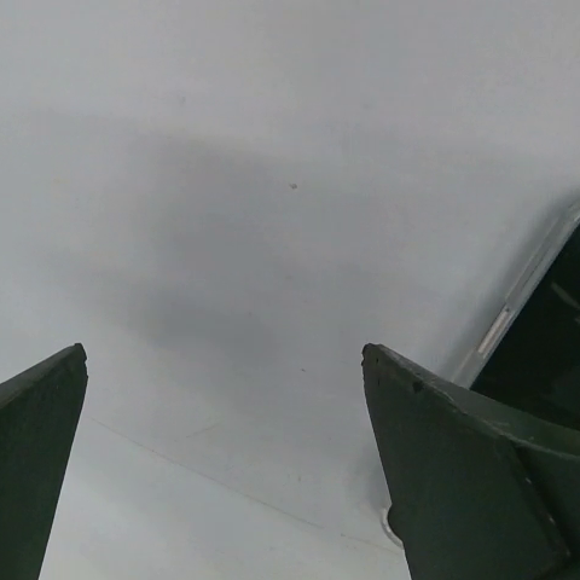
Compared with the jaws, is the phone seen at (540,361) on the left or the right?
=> right
